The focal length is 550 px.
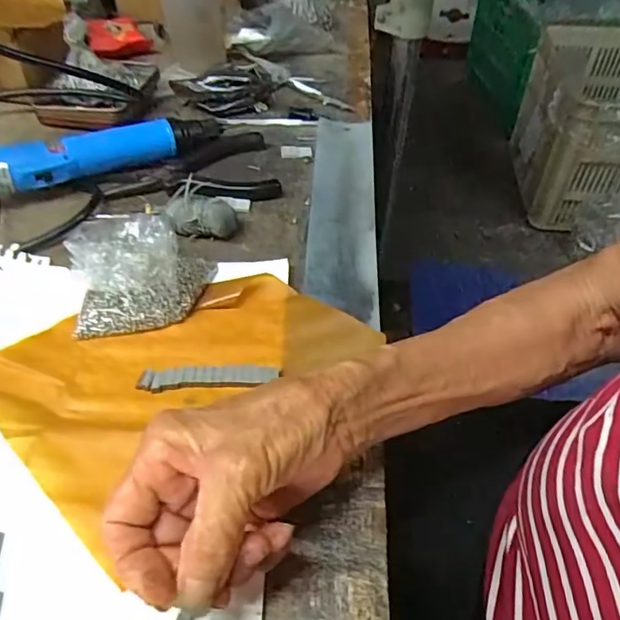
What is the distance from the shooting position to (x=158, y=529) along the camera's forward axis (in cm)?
23.5

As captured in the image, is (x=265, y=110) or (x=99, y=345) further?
(x=265, y=110)

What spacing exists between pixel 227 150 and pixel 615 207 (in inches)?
51.40

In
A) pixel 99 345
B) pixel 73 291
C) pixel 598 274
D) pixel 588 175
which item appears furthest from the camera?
pixel 588 175

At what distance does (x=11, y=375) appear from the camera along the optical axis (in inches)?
13.33

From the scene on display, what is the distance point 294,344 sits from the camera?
0.350 meters

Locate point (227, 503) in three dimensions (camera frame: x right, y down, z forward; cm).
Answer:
(-3.0, 7.1, 20.3)

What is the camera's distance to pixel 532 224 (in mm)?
1574

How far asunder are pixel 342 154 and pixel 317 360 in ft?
0.832

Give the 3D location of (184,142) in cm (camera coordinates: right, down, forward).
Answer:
(-11.5, -15.2, 51.1)

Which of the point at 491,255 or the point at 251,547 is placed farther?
the point at 491,255

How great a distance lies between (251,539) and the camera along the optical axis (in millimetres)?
218

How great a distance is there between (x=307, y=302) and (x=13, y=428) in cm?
18.6

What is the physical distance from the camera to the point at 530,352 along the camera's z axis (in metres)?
0.303

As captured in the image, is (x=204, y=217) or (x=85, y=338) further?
(x=204, y=217)

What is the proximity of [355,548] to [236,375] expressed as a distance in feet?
0.395

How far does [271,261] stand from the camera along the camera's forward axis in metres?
0.411

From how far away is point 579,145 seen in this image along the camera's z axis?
1.371 metres

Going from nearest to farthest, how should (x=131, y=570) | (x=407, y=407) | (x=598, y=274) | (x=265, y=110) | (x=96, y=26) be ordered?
(x=131, y=570) < (x=407, y=407) < (x=598, y=274) < (x=265, y=110) < (x=96, y=26)

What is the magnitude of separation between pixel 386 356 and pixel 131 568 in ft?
0.464

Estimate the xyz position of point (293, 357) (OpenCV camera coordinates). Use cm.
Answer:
(-1.0, 3.0, 34.4)

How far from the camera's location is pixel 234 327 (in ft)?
1.207
